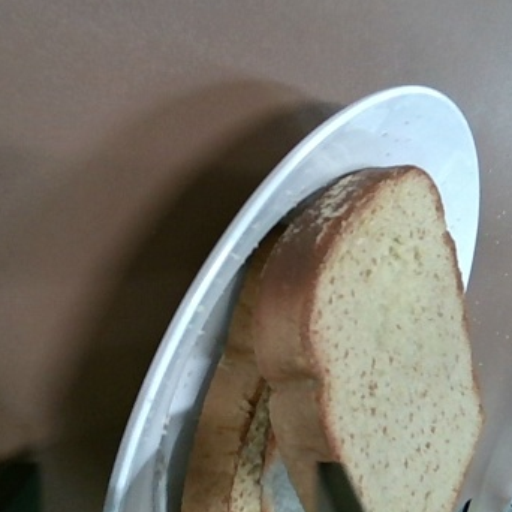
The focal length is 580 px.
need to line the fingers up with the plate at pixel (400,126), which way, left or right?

right

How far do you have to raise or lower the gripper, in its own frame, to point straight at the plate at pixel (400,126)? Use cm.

10 up

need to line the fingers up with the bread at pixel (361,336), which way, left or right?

right

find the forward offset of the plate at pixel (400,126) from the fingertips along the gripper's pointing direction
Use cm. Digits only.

3

